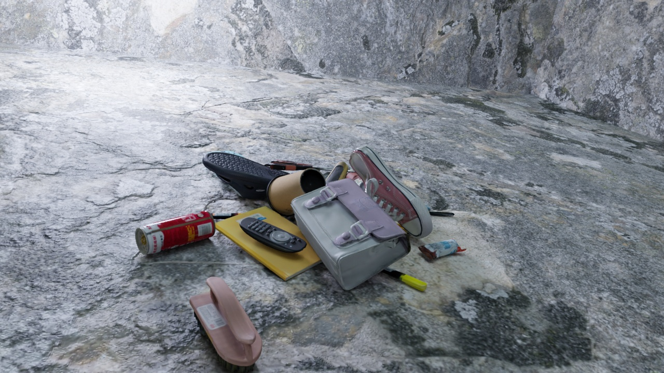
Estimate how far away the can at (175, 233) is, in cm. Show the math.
Opposite edges: (136, 242), (214, 222)
Actual span across the line of sight: about 14.7 cm
Span in the image = sqrt((214 - 136)^2 + (242 - 222)^2) = 81 px
Focal length: about 480 px
Depth = focal length * actual span / span in the image = 480 * 14.7 / 81 = 87.1 cm
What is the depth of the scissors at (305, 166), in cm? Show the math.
Opposite edges: (264, 165), (347, 166)
Actual span across the line of sight: about 20.5 cm
Span in the image = sqrt((347 - 264)^2 + (166 - 165)^2) = 83 px
Depth = focal length * actual span / span in the image = 480 * 20.5 / 83 = 118.6 cm
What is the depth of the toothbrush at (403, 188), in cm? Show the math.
Opposite edges: (354, 180), (432, 210)
Actual span across the line of sight: about 19.8 cm
Span in the image = sqrt((432 - 354)^2 + (210 - 180)^2) = 84 px
Depth = focal length * actual span / span in the image = 480 * 19.8 / 84 = 113.1 cm
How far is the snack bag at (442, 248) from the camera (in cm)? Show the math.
Opposite edges: (425, 257), (465, 248)
Actual span across the line of sight: about 8.3 cm
Span in the image = sqrt((465 - 425)^2 + (257 - 248)^2) = 41 px
Depth = focal length * actual span / span in the image = 480 * 8.3 / 41 = 97.2 cm
